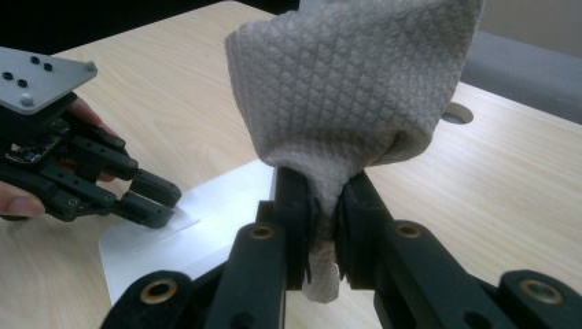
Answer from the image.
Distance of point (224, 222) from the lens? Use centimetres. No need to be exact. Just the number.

25

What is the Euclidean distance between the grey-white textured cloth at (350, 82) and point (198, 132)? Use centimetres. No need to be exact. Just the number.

31

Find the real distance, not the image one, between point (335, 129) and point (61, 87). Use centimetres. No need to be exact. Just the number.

19

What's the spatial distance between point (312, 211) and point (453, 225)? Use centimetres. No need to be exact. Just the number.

24

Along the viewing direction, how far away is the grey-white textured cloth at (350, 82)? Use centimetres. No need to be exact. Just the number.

7

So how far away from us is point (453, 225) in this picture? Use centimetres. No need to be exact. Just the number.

27

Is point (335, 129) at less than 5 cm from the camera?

Nope.

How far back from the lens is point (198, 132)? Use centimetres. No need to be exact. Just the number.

36

